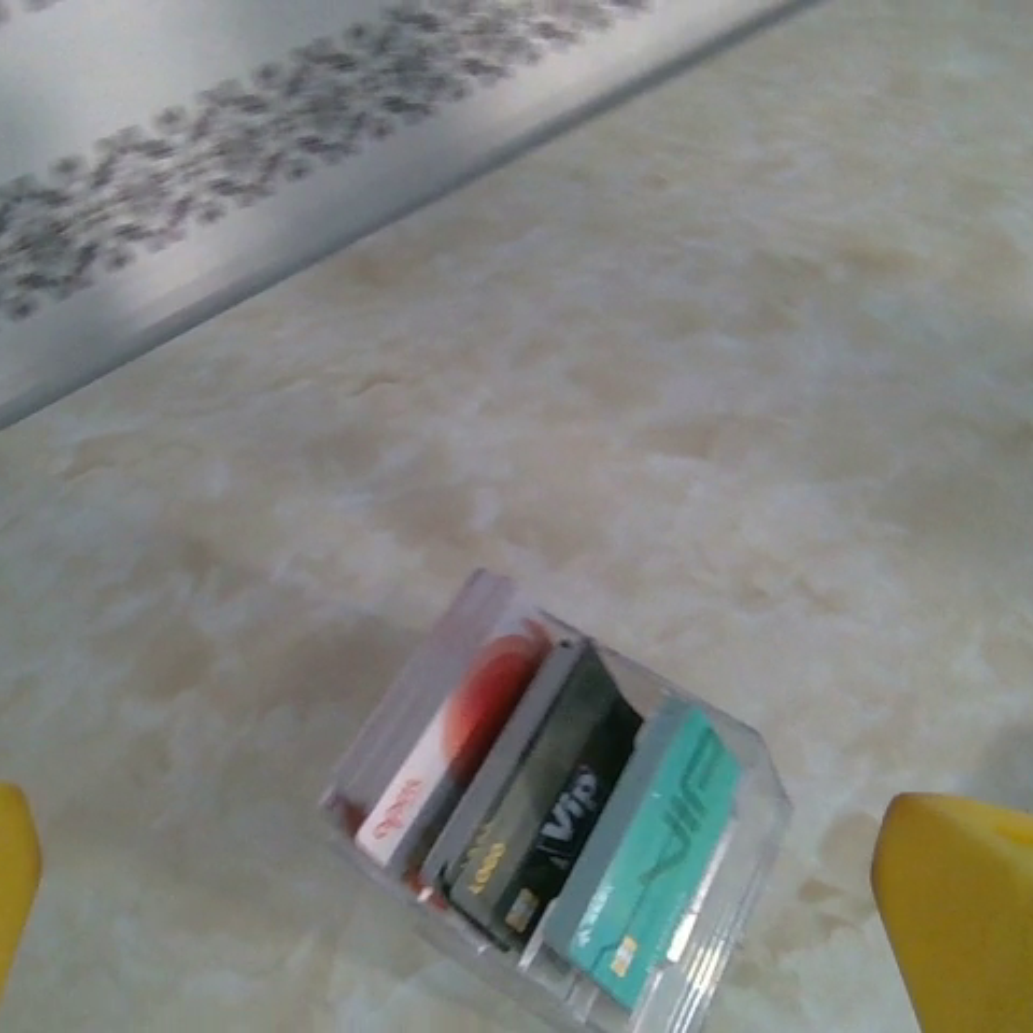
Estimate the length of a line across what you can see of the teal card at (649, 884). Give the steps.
True span: about 8.4 cm
Edge pixels: (599, 983), (722, 741)
Apparent span = sqrt((722 - 599)^2 + (983 - 741)^2) = 271 px
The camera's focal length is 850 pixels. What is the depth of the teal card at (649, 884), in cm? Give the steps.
Depth = focal length * true span / apparent span = 850 * 8.4 / 271 = 26.3 cm
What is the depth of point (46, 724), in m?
0.362
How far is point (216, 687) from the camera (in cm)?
36.1
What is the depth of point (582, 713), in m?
0.273
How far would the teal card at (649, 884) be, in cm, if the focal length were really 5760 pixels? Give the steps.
Depth = focal length * true span / apparent span = 5760 * 8.4 / 271 = 178.5 cm
